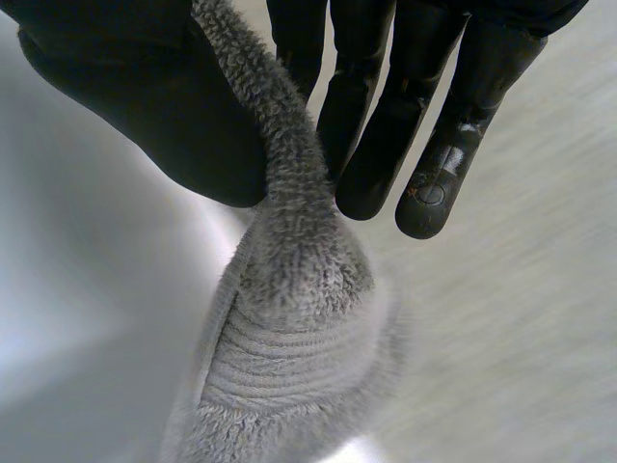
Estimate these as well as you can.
Input: depth from camera for the surface at (x=14, y=45)
Measure in inches.
Output: Approximately 20.9 inches.
Input: How far do you reckon the surface at (x=89, y=120) is from the surface at (x=14, y=45)? Measure in inches.
Output: Approximately 5.1 inches.
Input: Estimate how far from the lens the surface at (x=89, y=120) is. Measure in inches.
Output: Approximately 22.7 inches.
